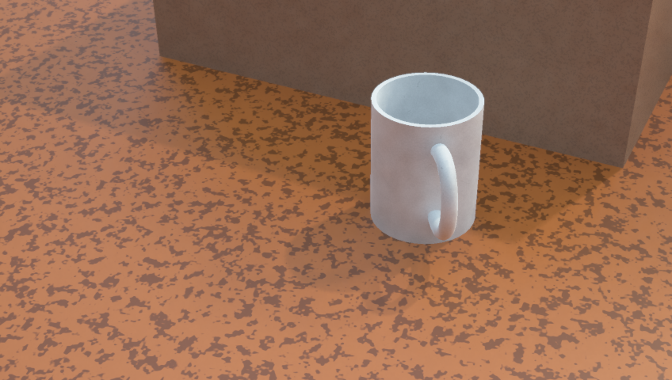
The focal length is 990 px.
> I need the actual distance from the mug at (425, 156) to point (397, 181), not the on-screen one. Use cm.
About 2.7 cm.
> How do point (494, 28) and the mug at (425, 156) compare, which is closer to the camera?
The mug at (425, 156).
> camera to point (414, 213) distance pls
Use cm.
About 61.8 cm.
